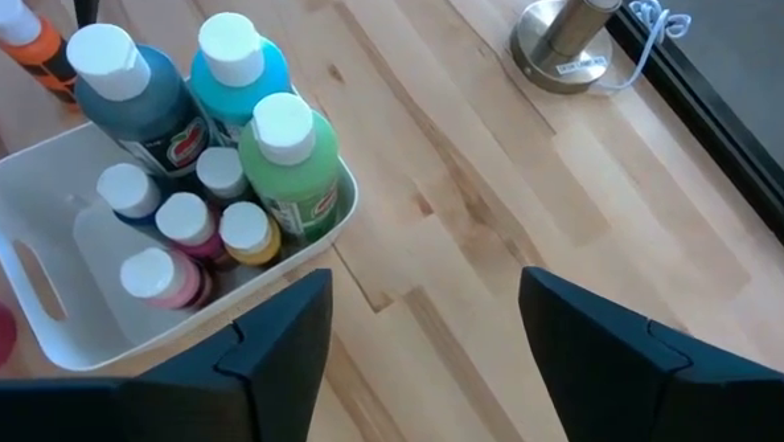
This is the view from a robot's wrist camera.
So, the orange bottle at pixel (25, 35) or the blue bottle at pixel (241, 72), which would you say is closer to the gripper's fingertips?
the blue bottle
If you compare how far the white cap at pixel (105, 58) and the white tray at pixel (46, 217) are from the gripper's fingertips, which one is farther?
the white tray
